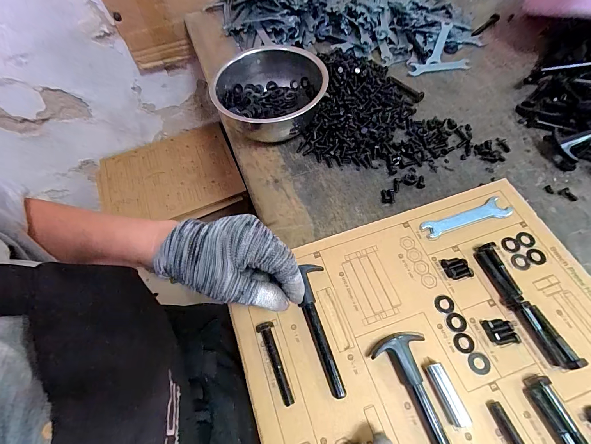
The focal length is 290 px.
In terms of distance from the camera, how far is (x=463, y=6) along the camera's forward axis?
65.2 centimetres

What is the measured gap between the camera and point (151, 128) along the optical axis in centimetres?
86.1

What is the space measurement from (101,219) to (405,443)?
1.147 ft

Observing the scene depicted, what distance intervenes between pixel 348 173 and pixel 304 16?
1.301ft

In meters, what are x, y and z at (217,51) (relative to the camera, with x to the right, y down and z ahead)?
(-0.161, -0.352, 0.593)

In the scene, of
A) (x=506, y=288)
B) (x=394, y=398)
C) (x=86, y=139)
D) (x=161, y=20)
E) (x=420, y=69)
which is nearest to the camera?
(x=394, y=398)

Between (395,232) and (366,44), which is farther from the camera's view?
(366,44)

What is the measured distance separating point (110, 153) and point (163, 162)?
0.171m

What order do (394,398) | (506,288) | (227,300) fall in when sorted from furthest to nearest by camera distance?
(506,288)
(394,398)
(227,300)

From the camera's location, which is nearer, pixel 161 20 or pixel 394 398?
pixel 394 398

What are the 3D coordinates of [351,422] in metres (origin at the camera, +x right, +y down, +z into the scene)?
(0.050, 0.182, 0.265)

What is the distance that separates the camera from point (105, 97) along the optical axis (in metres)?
0.736

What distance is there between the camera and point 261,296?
24.5 centimetres

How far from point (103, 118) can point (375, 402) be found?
3.011 ft

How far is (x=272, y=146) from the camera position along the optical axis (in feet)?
1.502

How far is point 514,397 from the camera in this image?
274mm

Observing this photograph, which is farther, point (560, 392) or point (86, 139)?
point (86, 139)

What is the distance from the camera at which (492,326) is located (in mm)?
302

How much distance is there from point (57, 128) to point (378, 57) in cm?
83.4

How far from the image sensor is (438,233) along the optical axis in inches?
13.89

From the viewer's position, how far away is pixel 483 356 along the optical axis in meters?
0.289

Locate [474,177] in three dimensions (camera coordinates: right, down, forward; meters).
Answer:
(0.257, -0.064, 0.422)

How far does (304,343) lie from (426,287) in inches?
5.83
